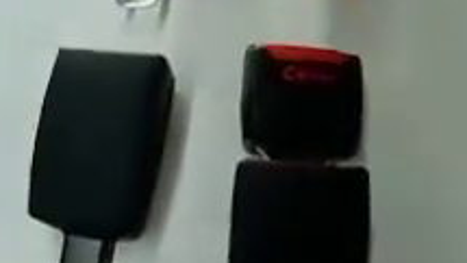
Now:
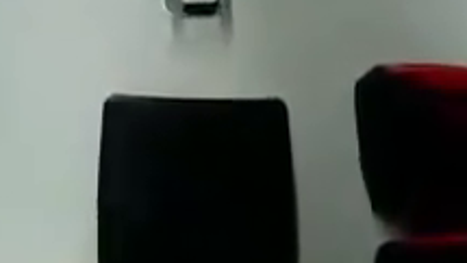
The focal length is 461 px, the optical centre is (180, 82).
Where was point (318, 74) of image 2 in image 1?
[226, 55]
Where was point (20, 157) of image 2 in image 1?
[18, 86]
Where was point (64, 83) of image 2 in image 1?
[55, 45]
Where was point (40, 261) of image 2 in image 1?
[14, 150]
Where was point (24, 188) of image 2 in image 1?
[16, 104]
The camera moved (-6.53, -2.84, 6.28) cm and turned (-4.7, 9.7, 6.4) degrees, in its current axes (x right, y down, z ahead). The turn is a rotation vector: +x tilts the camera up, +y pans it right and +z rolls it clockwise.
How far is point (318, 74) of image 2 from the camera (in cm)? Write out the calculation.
Match in image 1: (226, 55)
Lens distortion: small
With the camera's turn undone = (226, 55) rotated by (4.7, -9.7, -6.4) degrees = (142, 16)
Disparity in x = 142 - 318 = -176 px
Pixels from centre = 142 - 180 = -38 px
Depth = (focal length * move right - pixels from centre * move ahead) / disparity = (461 * (-6.53) - (-38) * 6.28) / (-176) = (-3010.33 - (-238.64)) / (-176) = -2771.69 / (-176) = 15.7 cm
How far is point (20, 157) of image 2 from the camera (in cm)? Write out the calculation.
Match in image 1: (18, 86)
Lens distortion: too large to triangulate
Estimated depth ≈ 14.0 cm
